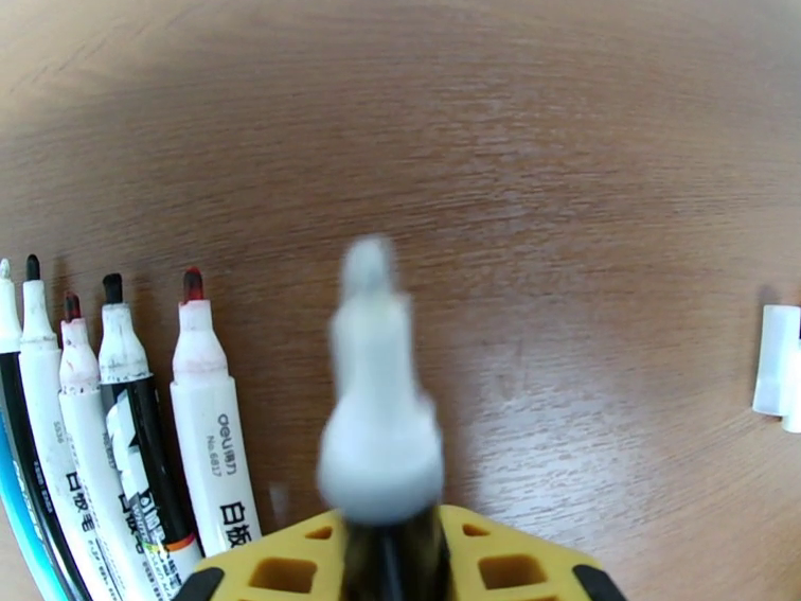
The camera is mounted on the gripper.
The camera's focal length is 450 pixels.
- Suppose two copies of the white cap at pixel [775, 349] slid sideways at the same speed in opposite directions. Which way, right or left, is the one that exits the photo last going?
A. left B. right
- A
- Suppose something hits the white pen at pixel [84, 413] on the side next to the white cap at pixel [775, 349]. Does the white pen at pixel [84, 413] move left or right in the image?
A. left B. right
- A
